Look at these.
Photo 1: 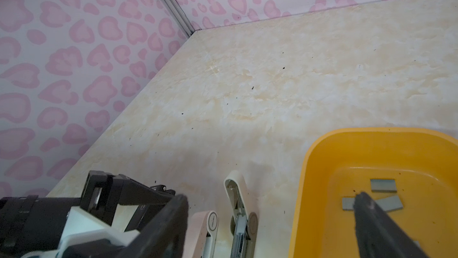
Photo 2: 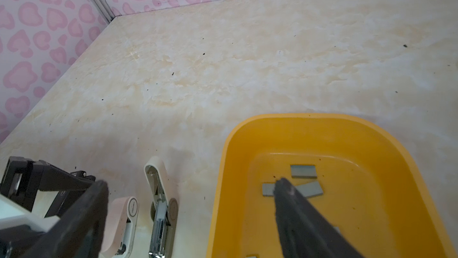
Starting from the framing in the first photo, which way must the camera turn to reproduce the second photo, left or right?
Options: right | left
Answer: right
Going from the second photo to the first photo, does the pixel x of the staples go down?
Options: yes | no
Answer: no
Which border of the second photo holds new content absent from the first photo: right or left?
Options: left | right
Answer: right
